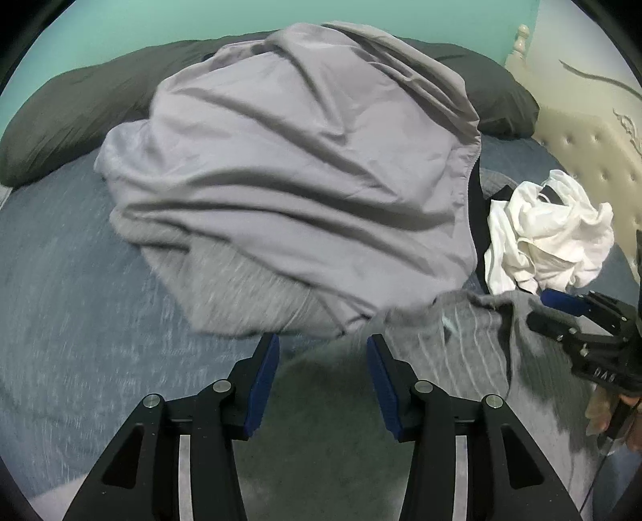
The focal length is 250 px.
Compute the depth of the surface at (155, 281) in camera coordinates.
(A) 36 cm (B) 20 cm
Answer:
(B)
From the surface at (296, 320), how far is the surface at (378, 227)?
(A) 42 cm (B) 19 cm (C) 9 cm
Answer:
(C)
Which has the lower depth value, the surface at (250, 180) or the surface at (378, 227)?
(A) the surface at (250, 180) (B) the surface at (378, 227)
Answer:
(A)
What's the extra depth of the surface at (308, 75) beyond the surface at (374, 474)?
(A) 3 cm (B) 6 cm
Answer:
(A)
Depth estimate for the surface at (146, 316), please.
(A) 5 cm (B) 18 cm (C) 10 cm (D) 33 cm
Answer:
(B)
What is the depth value of the surface at (296, 320)?
(A) 35 cm (B) 17 cm
Answer:
(B)
